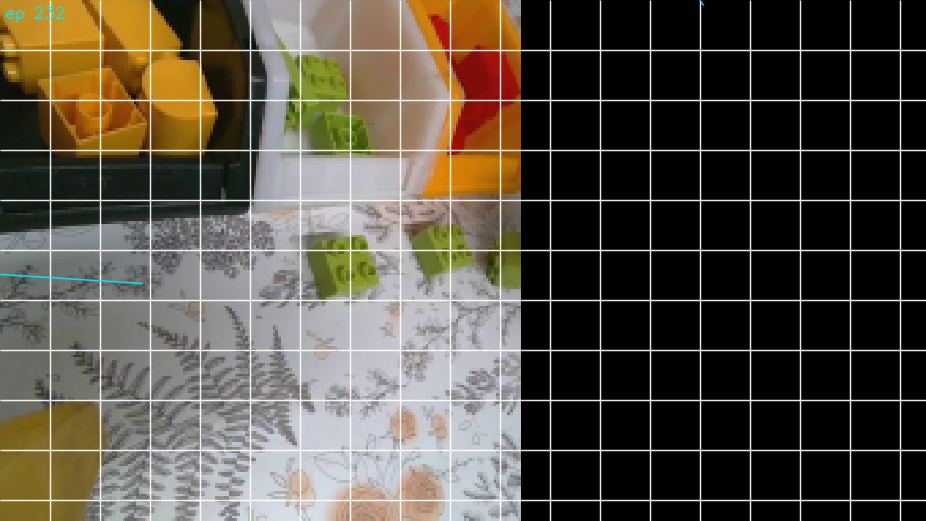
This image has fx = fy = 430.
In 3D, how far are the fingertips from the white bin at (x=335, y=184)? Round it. 16 cm
